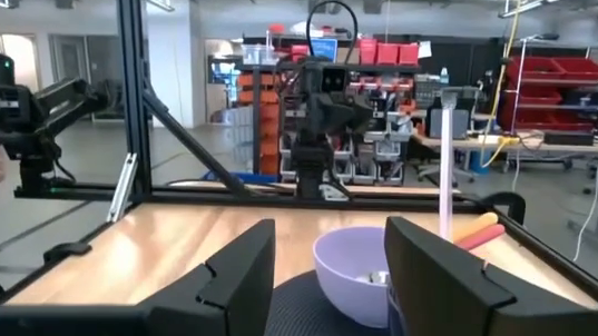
Q1. Report the depth value at the spot at pixel x=531, y=250. Tell me briefly.
A1. 59.0 cm, roughly.

Q2. Is the spot at pixel x=87, y=239 more remote from the camera than the spot at pixel x=363, y=278? Write 1 for yes and 0 for no.
A2. 1

Q3. Would the spot at pixel x=7, y=206 be more than 200 cm from the camera in this shot? Write 1 for yes and 0 for no.
A3. 1

